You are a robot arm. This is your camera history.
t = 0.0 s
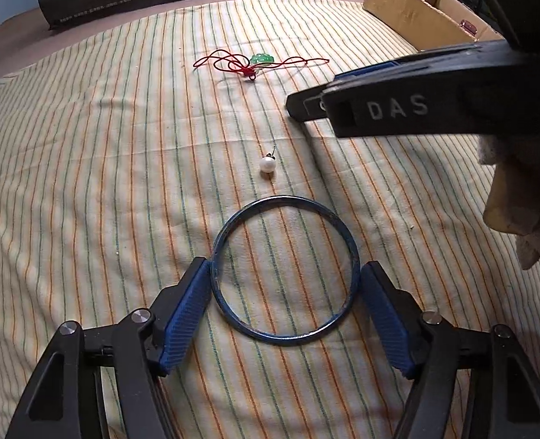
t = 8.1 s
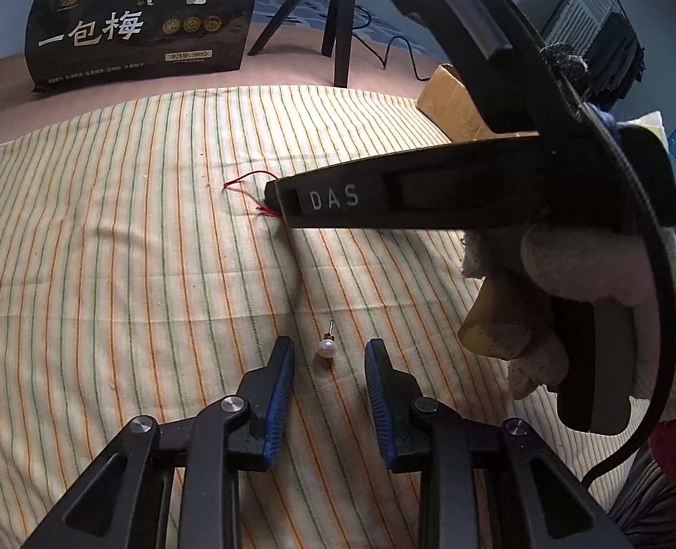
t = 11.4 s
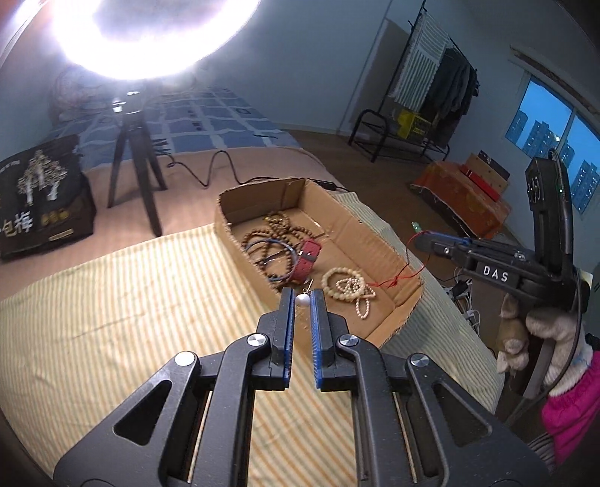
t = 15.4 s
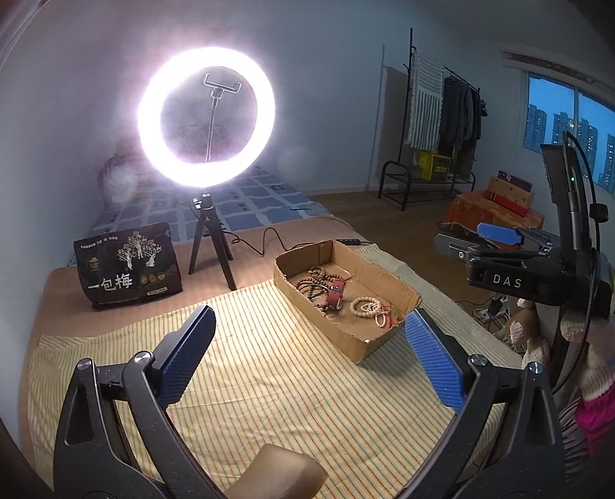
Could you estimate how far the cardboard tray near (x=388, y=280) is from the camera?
Roughly 18.0 inches.

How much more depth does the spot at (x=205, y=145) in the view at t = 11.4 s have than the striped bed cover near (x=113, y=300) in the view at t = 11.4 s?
Roughly 13.7 inches.

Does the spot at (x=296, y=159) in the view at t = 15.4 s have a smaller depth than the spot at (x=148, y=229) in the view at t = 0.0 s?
No.

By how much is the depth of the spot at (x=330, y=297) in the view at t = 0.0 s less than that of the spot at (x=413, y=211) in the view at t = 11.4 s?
48.3 inches.

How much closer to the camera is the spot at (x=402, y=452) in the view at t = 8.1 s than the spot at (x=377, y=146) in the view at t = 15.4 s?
82.5 inches.

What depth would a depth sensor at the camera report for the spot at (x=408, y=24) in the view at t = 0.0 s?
Roughly 8.3 inches.

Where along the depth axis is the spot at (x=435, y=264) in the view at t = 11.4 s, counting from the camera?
Roughly 39.5 inches.

